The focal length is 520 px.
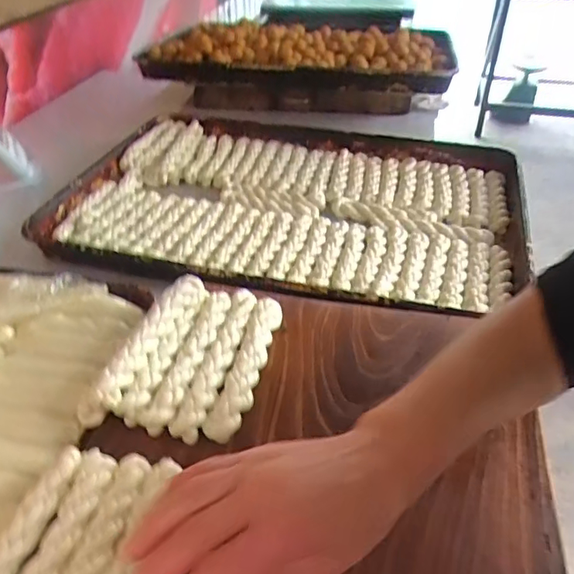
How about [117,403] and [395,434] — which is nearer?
[395,434]

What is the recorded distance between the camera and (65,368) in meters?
0.479

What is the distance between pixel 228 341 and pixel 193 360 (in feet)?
0.118

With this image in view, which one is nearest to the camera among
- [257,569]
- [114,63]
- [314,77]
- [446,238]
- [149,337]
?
[257,569]

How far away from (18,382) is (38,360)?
0.028 meters

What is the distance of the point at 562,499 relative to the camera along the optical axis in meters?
1.252

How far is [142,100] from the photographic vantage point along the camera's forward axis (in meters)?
1.198

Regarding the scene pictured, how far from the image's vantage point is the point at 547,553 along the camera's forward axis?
0.339 metres

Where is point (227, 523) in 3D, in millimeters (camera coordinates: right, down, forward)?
(-31, 122, 270)

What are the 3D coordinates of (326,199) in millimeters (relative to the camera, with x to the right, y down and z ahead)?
(57, -129, 769)

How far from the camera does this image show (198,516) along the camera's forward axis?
0.277 m

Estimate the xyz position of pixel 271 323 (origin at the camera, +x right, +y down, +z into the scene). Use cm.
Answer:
(-1.4, 3.4, 49.1)

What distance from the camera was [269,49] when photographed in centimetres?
98.3

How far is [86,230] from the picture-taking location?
680 mm

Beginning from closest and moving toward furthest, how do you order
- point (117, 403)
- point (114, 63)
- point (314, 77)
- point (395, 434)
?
point (395, 434) → point (117, 403) → point (314, 77) → point (114, 63)

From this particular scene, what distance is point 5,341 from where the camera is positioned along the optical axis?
0.519 m

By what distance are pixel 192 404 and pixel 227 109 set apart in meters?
0.800

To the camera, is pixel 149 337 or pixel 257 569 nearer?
pixel 257 569

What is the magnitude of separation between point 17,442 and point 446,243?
516 mm

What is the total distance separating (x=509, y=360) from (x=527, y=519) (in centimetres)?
11.3

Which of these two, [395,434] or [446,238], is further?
[446,238]

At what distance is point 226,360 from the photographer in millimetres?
450

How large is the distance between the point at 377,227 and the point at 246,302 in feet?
0.867
